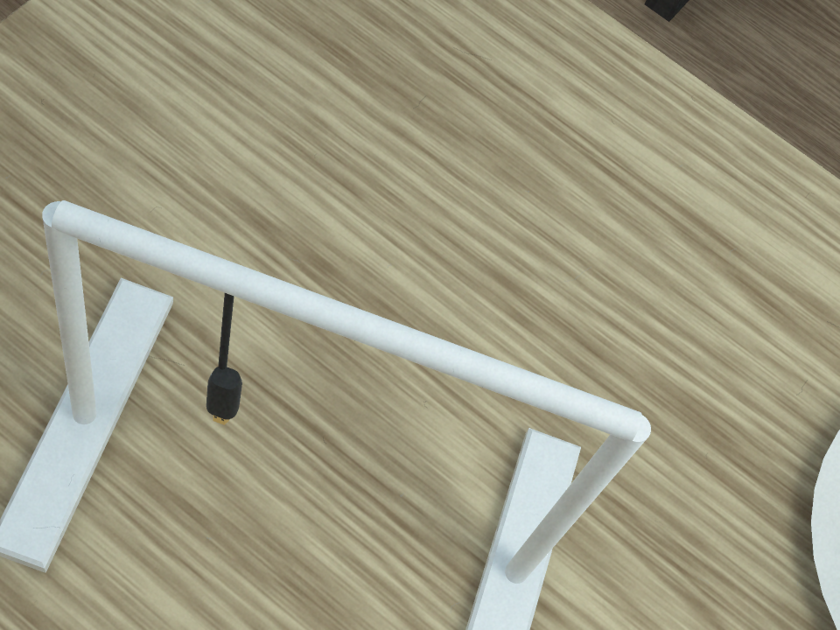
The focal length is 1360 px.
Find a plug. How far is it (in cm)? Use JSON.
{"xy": [223, 394], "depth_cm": 58.9}
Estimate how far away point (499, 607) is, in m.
0.68
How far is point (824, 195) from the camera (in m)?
0.85
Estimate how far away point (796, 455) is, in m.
0.77
